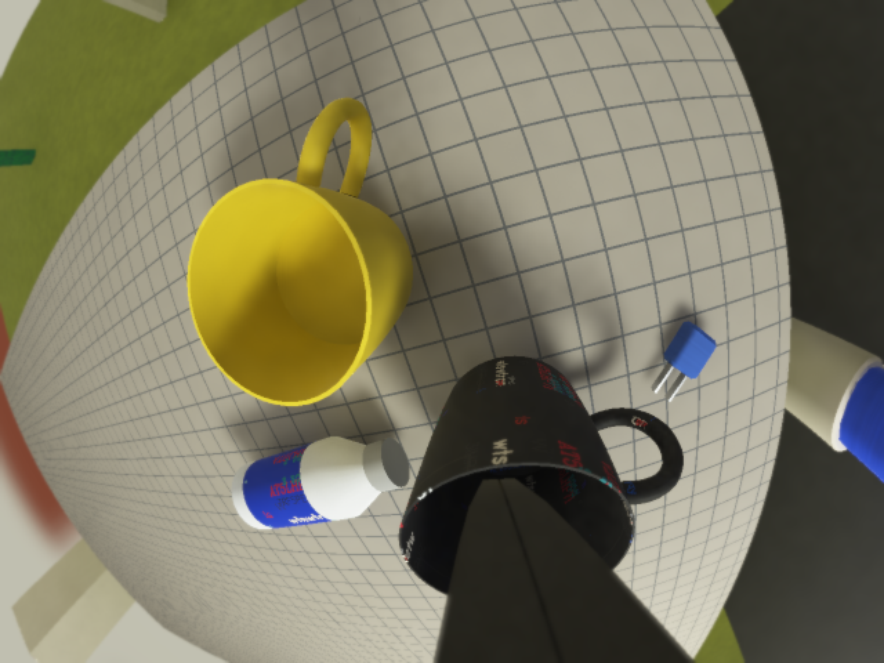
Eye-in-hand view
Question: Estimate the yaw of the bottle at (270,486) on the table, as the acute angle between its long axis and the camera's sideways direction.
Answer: 27 deg

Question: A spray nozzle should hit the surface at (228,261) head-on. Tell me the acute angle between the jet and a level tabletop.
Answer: 1 deg

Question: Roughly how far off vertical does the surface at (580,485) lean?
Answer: 2 deg

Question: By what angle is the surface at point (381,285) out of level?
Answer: 90 deg

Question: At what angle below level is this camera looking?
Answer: 72 deg

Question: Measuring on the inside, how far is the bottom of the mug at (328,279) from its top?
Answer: 6.8 cm

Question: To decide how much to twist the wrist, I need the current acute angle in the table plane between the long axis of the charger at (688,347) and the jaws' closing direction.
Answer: 63 deg

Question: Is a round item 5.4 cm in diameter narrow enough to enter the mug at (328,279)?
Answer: yes

